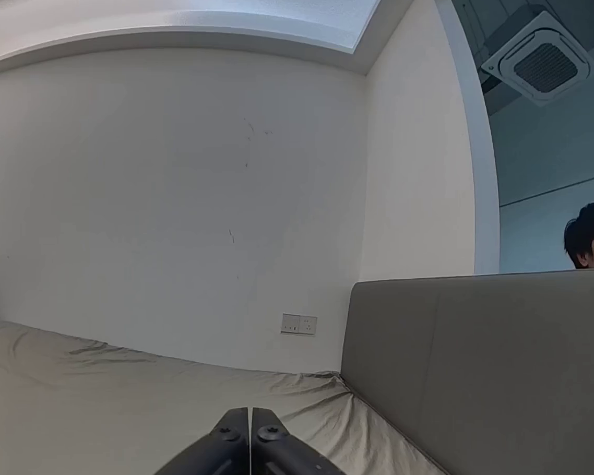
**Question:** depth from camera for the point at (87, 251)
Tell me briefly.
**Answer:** Depth: 1.30 meters.

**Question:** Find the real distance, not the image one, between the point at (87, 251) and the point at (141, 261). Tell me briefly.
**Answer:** Roughly 0.33 meters.

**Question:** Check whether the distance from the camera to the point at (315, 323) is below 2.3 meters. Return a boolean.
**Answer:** True

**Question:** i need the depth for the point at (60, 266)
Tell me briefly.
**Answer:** Close to 1.26 meters.

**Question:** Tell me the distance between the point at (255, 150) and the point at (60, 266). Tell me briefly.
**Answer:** Roughly 1.26 meters in a straight line.

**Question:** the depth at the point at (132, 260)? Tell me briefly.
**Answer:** Approximately 1.35 meters.

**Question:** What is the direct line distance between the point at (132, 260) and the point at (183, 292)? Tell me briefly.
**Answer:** Roughly 0.32 meters in a straight line.

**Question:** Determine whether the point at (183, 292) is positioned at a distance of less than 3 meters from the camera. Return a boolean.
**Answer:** True

